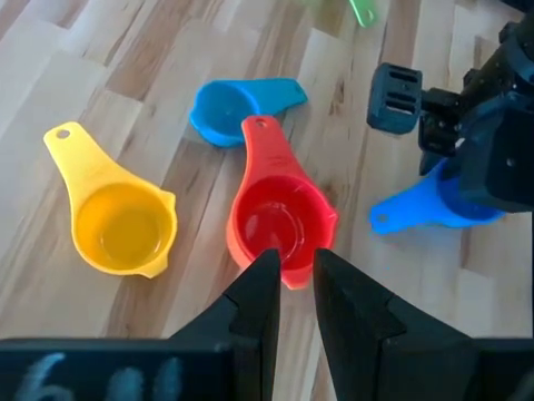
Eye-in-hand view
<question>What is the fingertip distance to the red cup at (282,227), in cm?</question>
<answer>Approximately 20.5 cm.</answer>
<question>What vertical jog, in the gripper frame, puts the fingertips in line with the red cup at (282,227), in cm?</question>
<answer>Down: 7.2 cm.</answer>
